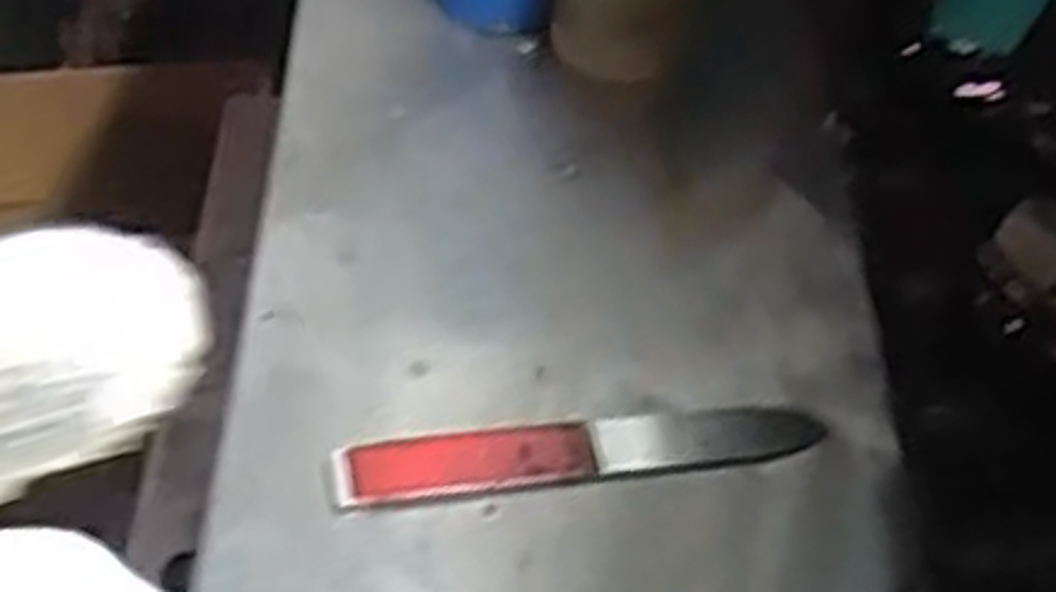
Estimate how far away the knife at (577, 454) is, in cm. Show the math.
Edge pixels: (332, 483), (825, 424)
Physical size across the view: about 16.5 cm
Apparent size = sqrt((825 - 332)^2 + (483 - 424)^2) = 497 px
Focal length: about 1560 px
Depth = focal length * physical size / apparent size = 1560 * 16.5 / 497 = 51.8 cm
